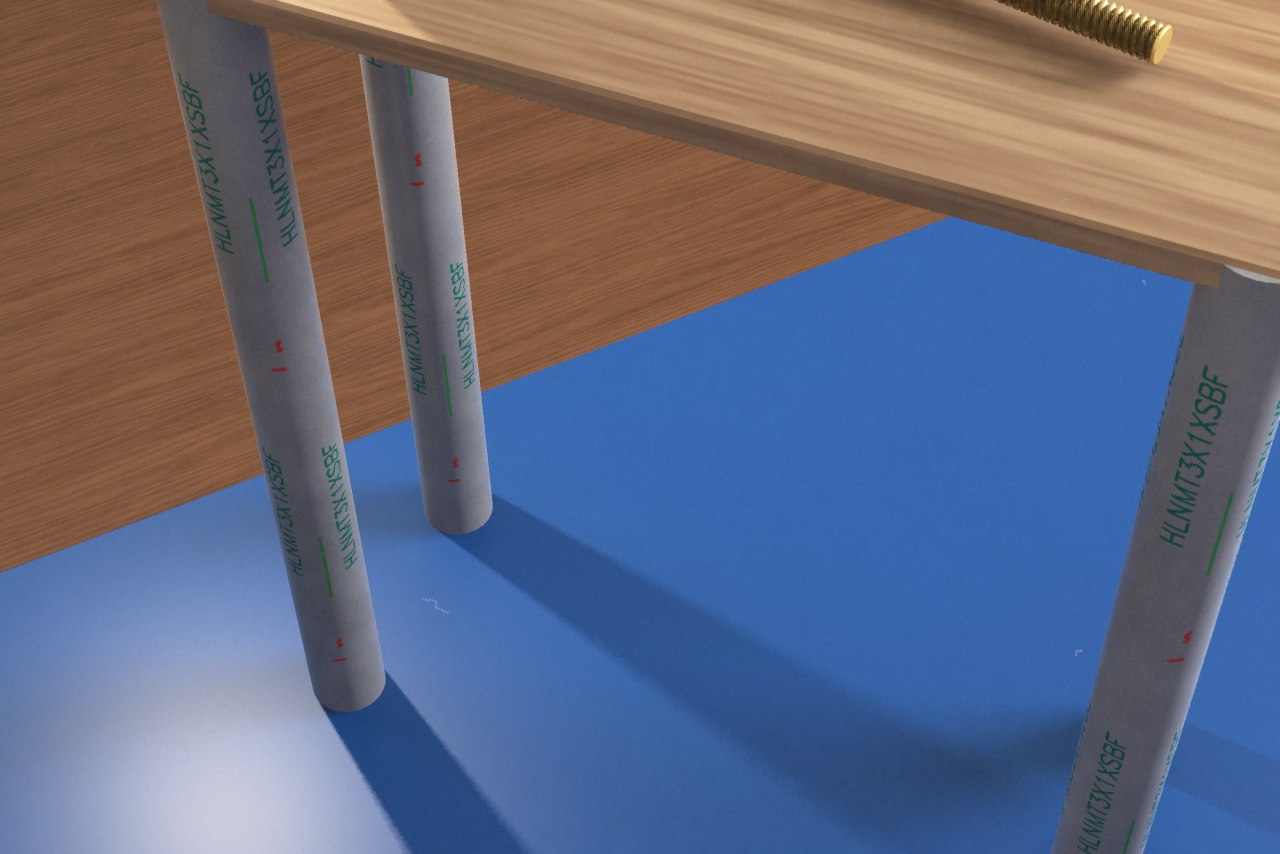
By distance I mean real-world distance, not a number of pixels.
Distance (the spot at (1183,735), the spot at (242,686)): 27.0 cm.
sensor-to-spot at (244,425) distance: 184.6 cm.
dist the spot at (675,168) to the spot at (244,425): 49.7 cm.
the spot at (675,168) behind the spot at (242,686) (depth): 143.6 cm.
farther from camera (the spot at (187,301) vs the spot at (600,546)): The spot at (187,301).
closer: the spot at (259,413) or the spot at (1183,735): The spot at (259,413).
